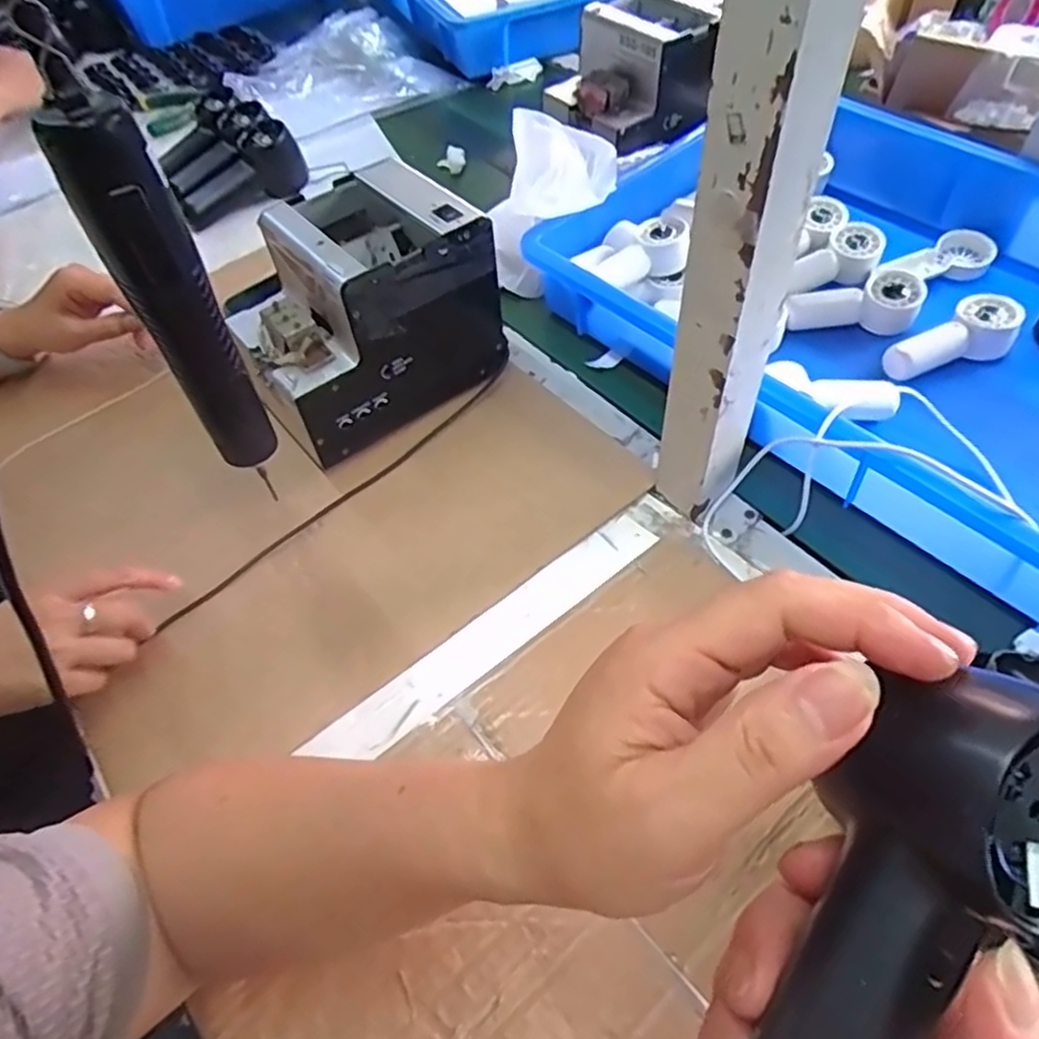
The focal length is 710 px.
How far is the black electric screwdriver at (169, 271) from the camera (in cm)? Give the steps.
Edges: (69, 99), (274, 496)
Real size across the line of sight ~ 21.8 cm
Apparent size = sqrt((274 - 69)**2 + (496 - 99)**2) = 447 px
Depth = focal length * real size / apparent size = 710 * 21.8 / 447 = 34.6 cm
